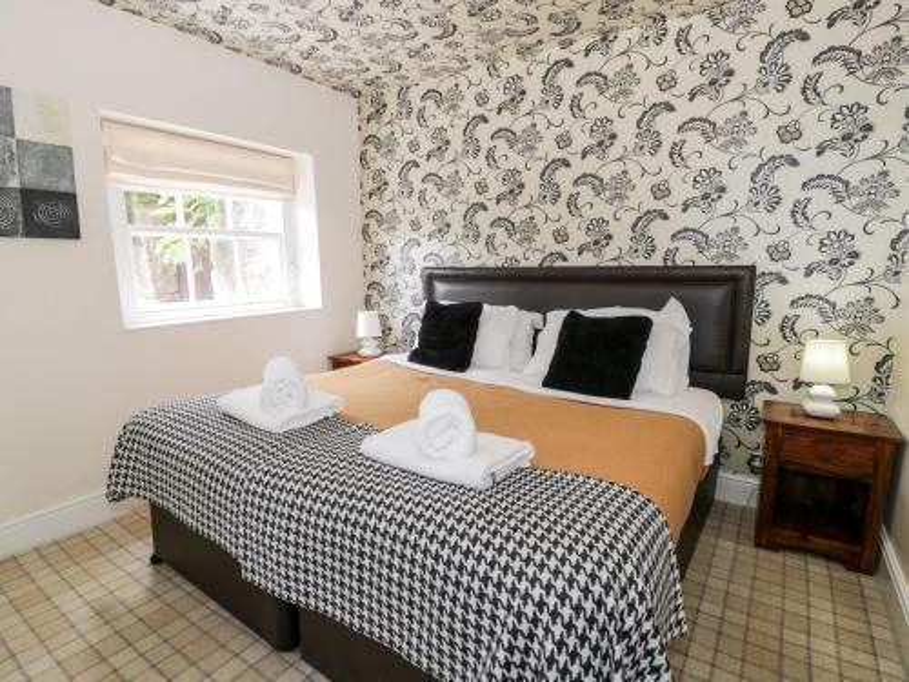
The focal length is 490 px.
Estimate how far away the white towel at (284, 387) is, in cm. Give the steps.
Edge pixels: (282, 356), (282, 417)
Physical size ≈ 24.1 cm
Size in the image = 417 - 356 = 61 px
Distance = focal length * physical size / size in the image = 490 * 24.1 / 61 = 193.6 cm
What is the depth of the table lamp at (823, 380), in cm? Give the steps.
Edge pixels: (825, 338), (825, 418)
Physical size ≈ 34.1 cm
Size in the image = 418 - 338 = 80 px
Distance = focal length * physical size / size in the image = 490 * 34.1 / 80 = 208.9 cm
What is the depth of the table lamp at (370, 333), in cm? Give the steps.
Edge pixels: (369, 310), (369, 357)
Physical size ≈ 35.1 cm
Size in the image = 357 - 310 = 47 px
Distance = focal length * physical size / size in the image = 490 * 35.1 / 47 = 365.9 cm
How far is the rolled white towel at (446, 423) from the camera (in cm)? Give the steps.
Edge pixels: (446, 388), (446, 459)
Physical size ≈ 21.5 cm
Size in the image = 459 - 388 = 71 px
Distance = focal length * physical size / size in the image = 490 * 21.5 / 71 = 148.4 cm
